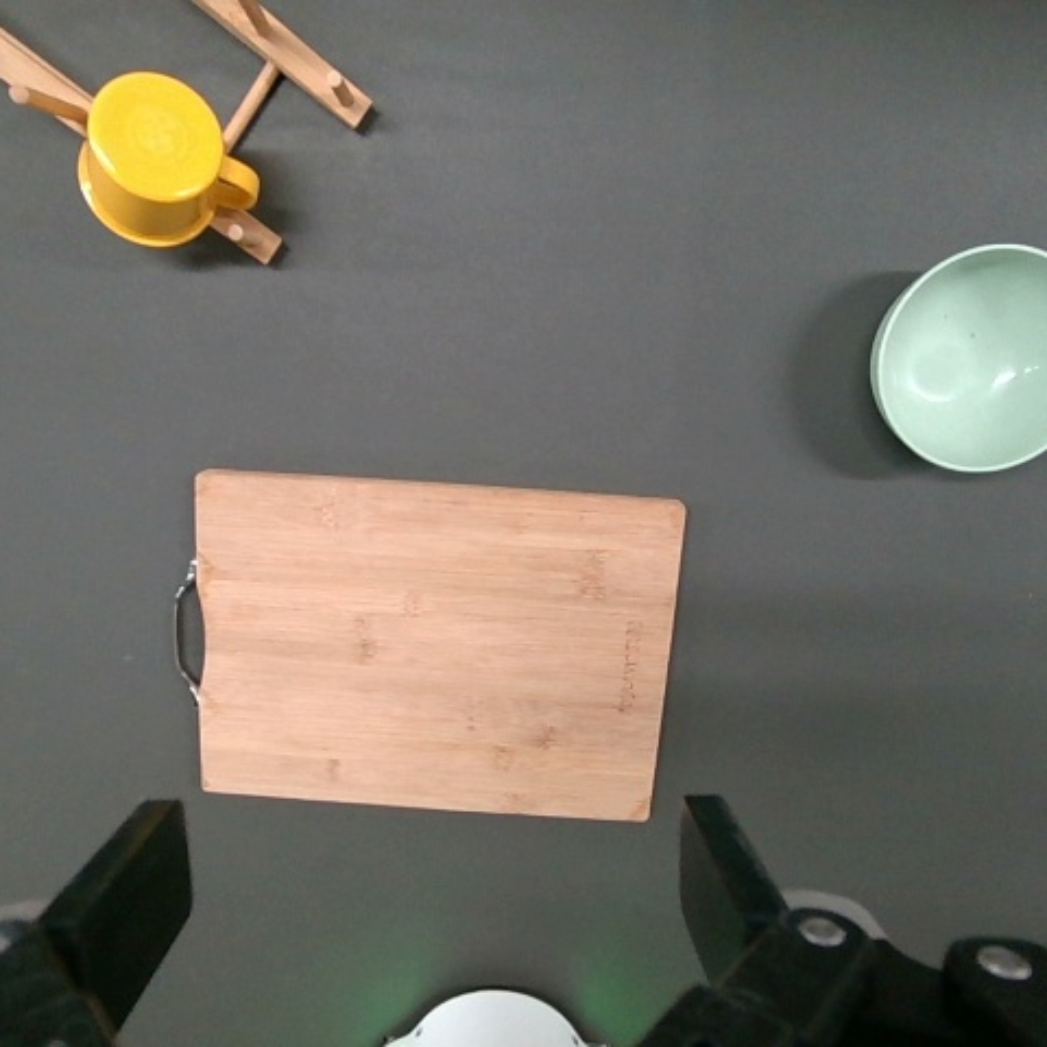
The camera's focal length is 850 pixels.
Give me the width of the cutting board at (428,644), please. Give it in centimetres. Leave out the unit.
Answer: 33
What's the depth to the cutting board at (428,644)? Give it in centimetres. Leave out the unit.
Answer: 60
